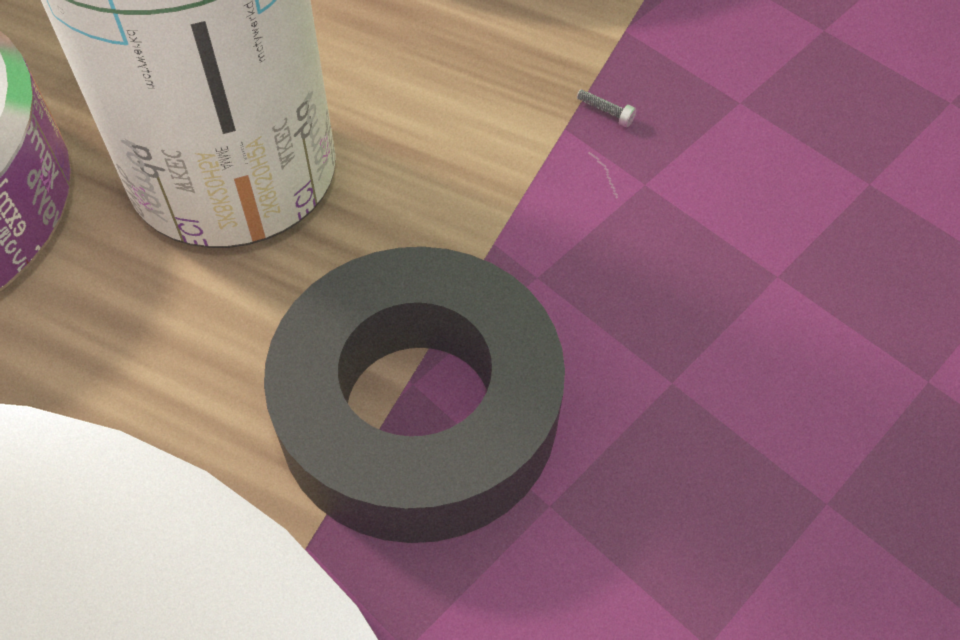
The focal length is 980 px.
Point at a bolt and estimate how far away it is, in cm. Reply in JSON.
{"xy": [609, 107], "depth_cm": 26.6}
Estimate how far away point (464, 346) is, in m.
0.221
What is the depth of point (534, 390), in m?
0.201
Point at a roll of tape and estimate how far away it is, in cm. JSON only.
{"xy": [388, 321], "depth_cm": 21.6}
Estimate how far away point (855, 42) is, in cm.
28.7
